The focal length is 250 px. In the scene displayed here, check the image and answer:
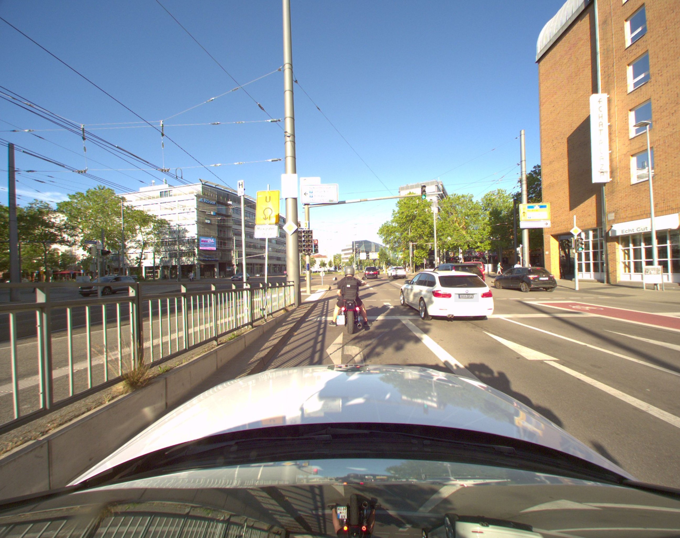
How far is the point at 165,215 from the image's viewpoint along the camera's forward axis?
68.5m

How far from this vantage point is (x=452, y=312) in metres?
6.32

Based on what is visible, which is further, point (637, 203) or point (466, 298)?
point (637, 203)

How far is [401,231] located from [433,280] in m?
57.6

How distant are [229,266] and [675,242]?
8092 centimetres

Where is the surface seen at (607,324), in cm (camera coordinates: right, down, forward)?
(675, 143, 653)

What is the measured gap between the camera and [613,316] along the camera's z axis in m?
7.62

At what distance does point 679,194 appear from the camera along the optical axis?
43.6 feet

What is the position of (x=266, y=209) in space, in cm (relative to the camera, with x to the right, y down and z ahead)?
(-206, -151, 670)

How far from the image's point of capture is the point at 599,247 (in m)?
17.8

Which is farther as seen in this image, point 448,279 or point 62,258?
point 62,258

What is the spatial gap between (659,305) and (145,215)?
223ft

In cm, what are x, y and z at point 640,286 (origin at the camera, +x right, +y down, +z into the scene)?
(1688, 107, 1451)

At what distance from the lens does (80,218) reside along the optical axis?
166 feet

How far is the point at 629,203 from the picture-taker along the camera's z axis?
616 inches

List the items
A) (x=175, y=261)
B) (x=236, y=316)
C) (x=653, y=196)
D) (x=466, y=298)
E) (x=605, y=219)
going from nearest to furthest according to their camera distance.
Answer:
(x=236, y=316), (x=466, y=298), (x=653, y=196), (x=605, y=219), (x=175, y=261)

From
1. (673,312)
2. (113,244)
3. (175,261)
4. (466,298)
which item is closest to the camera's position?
(466,298)

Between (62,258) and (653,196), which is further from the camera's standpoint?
(62,258)

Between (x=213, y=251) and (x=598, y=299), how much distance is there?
7545 cm

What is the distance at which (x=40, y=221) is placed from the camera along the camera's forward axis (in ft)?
128

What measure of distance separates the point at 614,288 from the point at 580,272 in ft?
18.8

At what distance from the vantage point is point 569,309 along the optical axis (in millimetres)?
8765

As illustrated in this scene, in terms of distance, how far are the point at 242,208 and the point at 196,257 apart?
7044 centimetres
